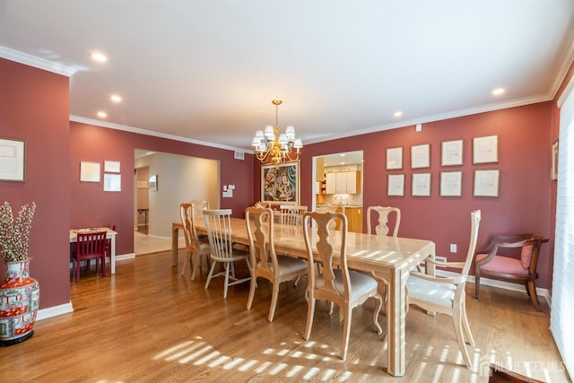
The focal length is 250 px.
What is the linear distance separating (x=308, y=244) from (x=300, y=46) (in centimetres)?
163

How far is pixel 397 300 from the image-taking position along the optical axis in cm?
165

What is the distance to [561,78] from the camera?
2449 mm

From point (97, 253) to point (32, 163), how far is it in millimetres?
1755

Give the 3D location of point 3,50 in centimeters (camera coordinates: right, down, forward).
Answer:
(-242, -120, 211)

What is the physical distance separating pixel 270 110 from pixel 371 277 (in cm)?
257

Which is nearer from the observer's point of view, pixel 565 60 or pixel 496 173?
pixel 565 60

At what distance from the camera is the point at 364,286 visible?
2027 millimetres

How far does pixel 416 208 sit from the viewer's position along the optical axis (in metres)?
4.03

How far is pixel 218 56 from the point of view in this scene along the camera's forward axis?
218cm

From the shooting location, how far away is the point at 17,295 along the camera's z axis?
75.9 inches

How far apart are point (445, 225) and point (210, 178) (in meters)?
5.84

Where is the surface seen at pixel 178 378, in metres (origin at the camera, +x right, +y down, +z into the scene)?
(-0.71, 1.22, 1.60)

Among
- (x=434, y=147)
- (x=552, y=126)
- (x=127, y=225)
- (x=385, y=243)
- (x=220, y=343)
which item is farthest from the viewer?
(x=127, y=225)

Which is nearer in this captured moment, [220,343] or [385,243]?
[220,343]

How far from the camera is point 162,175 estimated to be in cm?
716

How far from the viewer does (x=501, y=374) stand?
0.66 m

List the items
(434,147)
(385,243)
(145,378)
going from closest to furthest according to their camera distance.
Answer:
1. (145,378)
2. (385,243)
3. (434,147)

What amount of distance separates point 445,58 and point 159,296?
12.6 ft

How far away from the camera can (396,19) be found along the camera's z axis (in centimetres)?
172

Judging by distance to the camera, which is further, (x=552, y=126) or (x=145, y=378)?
(x=552, y=126)

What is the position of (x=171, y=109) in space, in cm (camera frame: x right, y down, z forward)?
(-166, -118, 356)

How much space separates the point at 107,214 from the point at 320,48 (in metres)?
4.42
